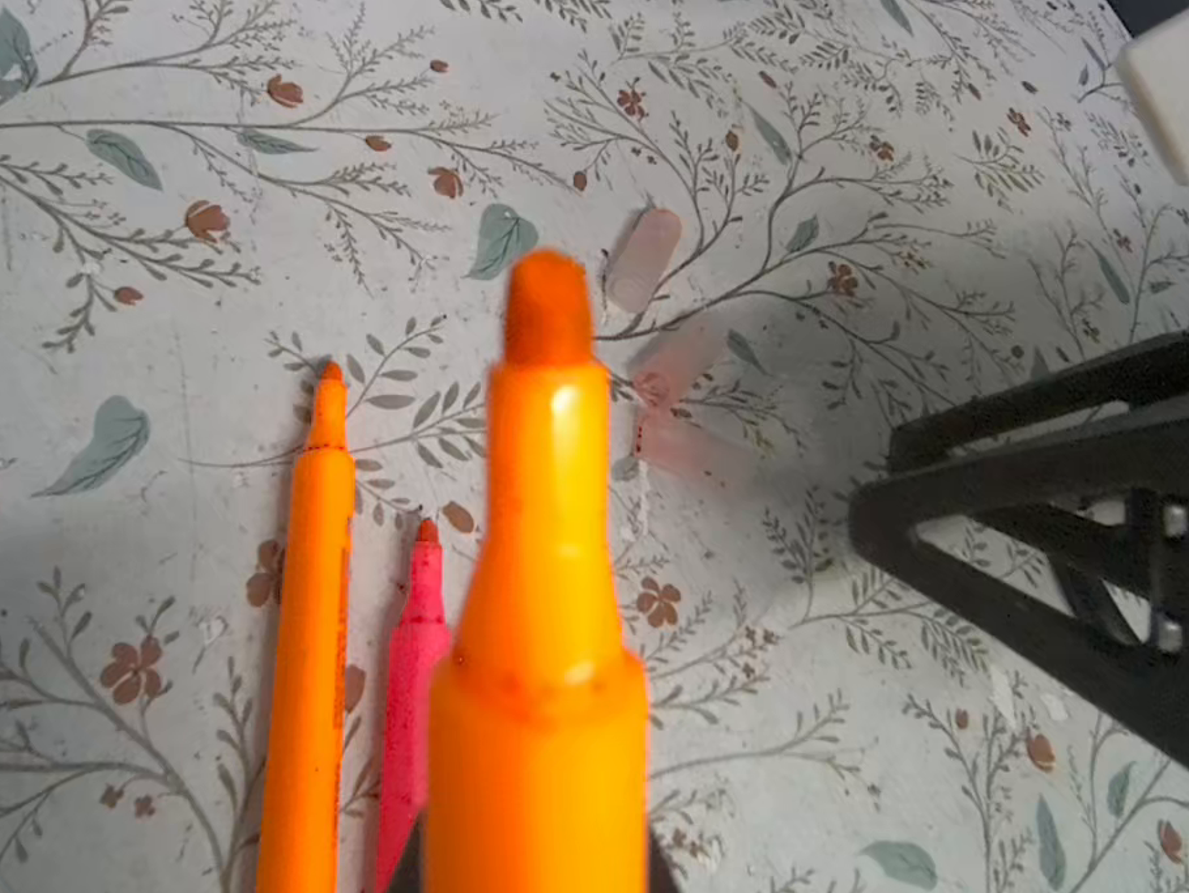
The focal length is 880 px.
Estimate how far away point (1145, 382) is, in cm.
22.4
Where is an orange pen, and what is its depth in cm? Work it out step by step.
Position in the image: (536, 731)
Edge pixels: (434, 689), (647, 690)
Size in pixels = sqrt((647 - 434)^2 + (690 - 689)^2) = 213 px
Actual size: about 1.4 cm
Distance = focal length * actual size / size in pixels = 880 * 1.4 / 213 = 5.8 cm
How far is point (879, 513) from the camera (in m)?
0.204
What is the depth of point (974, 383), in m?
0.355
